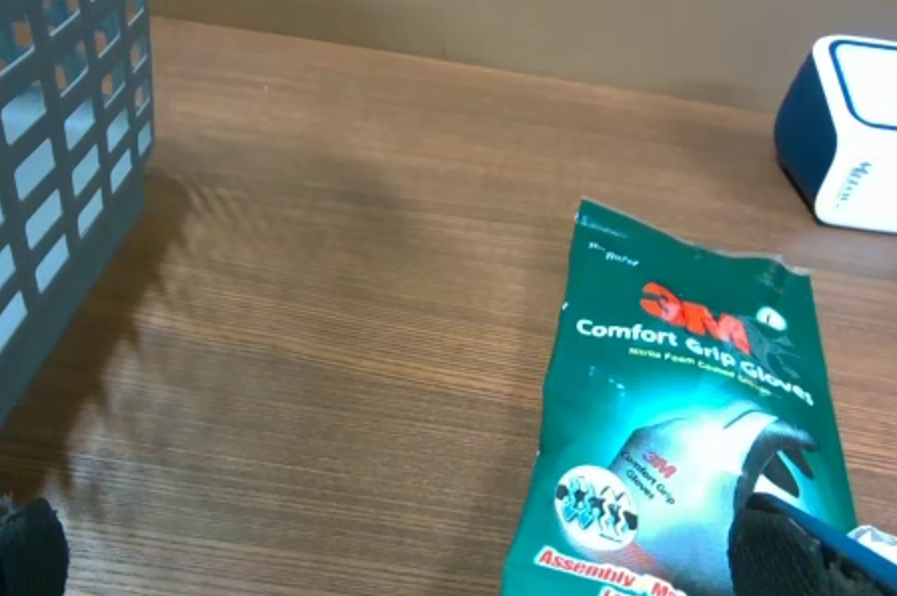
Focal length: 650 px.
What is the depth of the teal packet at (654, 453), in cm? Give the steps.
True span ≈ 13.1 cm
Endpoints: (541, 430), (849, 494)
Span in pixels = sqrt((849 - 541)^2 + (494 - 430)^2) = 315 px
Depth = focal length * true span / span in pixels = 650 * 13.1 / 315 = 27.0 cm
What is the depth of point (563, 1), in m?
0.538
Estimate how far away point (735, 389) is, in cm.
28.8
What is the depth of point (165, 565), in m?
0.233
